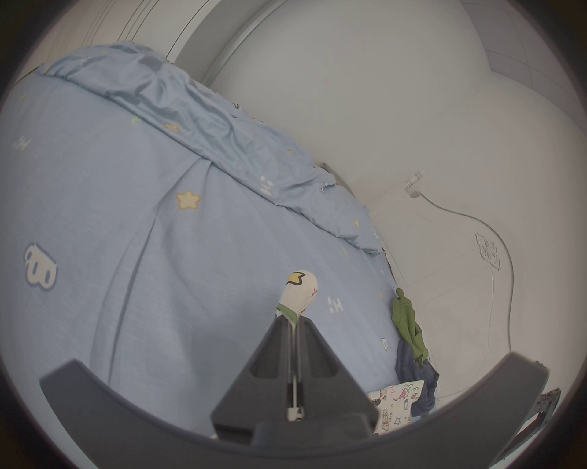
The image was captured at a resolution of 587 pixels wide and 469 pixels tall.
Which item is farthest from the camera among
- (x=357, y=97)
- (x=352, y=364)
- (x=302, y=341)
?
(x=357, y=97)

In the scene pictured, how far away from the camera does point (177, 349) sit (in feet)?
0.312

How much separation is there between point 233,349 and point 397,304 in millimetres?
580

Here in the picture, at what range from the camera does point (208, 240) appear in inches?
7.14

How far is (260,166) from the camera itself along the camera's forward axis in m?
0.325

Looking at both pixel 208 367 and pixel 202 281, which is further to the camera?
pixel 202 281

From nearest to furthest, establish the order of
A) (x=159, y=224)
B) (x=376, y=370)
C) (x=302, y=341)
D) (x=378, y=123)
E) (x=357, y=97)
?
1. (x=302, y=341)
2. (x=159, y=224)
3. (x=376, y=370)
4. (x=357, y=97)
5. (x=378, y=123)

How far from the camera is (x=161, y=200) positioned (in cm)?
15.7

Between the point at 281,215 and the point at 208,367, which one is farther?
the point at 281,215

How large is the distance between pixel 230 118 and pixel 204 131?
0.207 ft

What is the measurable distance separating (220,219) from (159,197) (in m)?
0.087

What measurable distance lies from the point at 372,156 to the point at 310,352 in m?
1.693

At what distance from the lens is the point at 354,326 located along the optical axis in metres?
0.290

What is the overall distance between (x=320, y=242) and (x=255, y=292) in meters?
0.242

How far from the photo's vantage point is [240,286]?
17.9 centimetres

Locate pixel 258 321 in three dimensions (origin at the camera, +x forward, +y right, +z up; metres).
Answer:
(0.168, -0.040, -0.100)

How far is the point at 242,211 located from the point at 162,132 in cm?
22.2

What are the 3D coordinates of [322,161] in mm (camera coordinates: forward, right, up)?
(1358, 273, 666)

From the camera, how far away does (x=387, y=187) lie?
115.9 centimetres

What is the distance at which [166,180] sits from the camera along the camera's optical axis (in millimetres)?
176

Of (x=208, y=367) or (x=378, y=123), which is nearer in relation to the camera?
(x=208, y=367)

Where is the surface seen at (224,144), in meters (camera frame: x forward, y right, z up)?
(0.278, -0.138, 0.181)

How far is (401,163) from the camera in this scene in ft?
3.648
